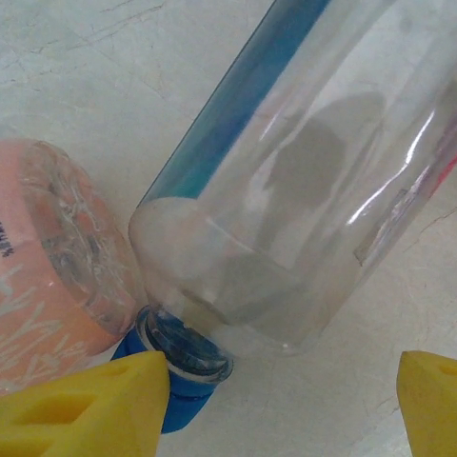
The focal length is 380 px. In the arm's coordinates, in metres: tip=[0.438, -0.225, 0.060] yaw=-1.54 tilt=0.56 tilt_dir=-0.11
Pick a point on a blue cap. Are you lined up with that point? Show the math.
Blue cap: pixel (188, 395)
Spot straight below the gripper: (273, 342)
Offset right in the picture ~ -0.024 m
Offset up in the picture ~ -0.007 m
Picture right, in the arm's axes = (cos(yaw), sin(yaw)) = (cos(-1.54), sin(-1.54)) = (0.031, -1.000)
Picture up, in the arm's axes = (-sin(yaw), cos(yaw)) = (1.000, 0.031)
Move = offset right * picture right + offset up * picture up = -0.024 * (0.031, -1.000) + (-0.007) * (1.000, 0.031) = (-0.008, 0.024) m
New position = tip + move = (0.438, -0.225) + (-0.008, 0.024) = (0.430, -0.201) m
Length of the move = sqrt((-0.008)**2 + 0.024**2) = 0.025 m
Lined up (within 0.02 m)? 0.025 >= 0.02, so no
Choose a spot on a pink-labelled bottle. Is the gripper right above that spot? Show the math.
Pink-labelled bottle: pixel (62, 294)
Spot straight below the gripper: (273, 342)
Offset right in the picture ~ -0.046 m
Offset up in the picture ~ 0.020 m
Picture right, in the arm's axes = (cos(yaw), sin(yaw)) = (cos(-1.54), sin(-1.54)) = (0.031, -1.000)
Picture up, in the arm's axes = (-sin(yaw), cos(yaw)) = (1.000, 0.031)
Move = offset right * picture right + offset up * picture up = -0.046 * (0.031, -1.000) + 0.020 * (1.000, 0.031) = (0.019, 0.047) m
New position = tip + move = (0.438, -0.225) + (0.019, 0.047) = (0.457, -0.178) m
Length of the move = sqrt(0.019**2 + 0.047**2) = 0.051 m
Lined up (within 0.02 m)? 0.051 >= 0.02, so no
